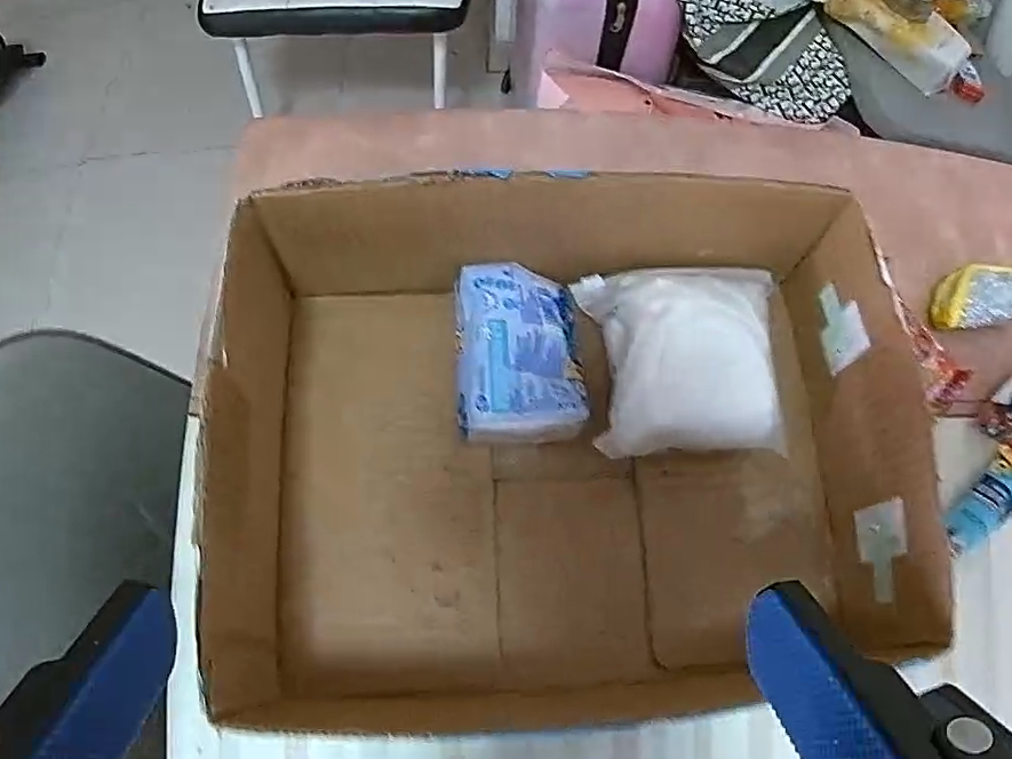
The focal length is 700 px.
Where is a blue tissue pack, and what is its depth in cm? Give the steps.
Location: (520, 366)
Opposite edges: (520, 264), (524, 443)
Span in pixels = sqrt((524 - 520)^2 + (443 - 264)^2) = 179 px
True span: about 9.8 cm
Distance from the camera = focal length * true span / span in pixels = 700 * 9.8 / 179 = 38.3 cm
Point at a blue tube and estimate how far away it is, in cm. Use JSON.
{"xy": [985, 505], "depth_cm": 34.5}
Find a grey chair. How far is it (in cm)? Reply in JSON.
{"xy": [18, 518], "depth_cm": 29.8}
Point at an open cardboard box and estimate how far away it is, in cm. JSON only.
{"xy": [898, 518], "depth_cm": 29.3}
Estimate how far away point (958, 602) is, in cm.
34.4
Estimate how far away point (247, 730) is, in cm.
23.2
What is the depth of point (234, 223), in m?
0.32
